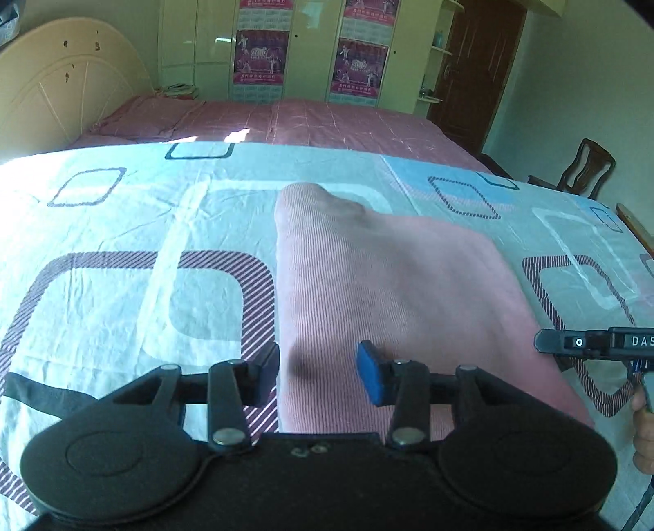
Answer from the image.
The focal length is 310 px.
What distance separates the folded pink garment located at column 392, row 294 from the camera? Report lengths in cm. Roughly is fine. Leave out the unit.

20

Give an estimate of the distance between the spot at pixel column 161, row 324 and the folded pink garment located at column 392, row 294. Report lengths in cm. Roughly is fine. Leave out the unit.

17

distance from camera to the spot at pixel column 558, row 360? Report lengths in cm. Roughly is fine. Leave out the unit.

23

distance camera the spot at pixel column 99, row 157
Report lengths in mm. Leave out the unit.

378

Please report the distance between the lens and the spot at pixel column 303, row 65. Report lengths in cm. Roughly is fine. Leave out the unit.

184

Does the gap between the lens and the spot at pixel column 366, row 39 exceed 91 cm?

Yes.

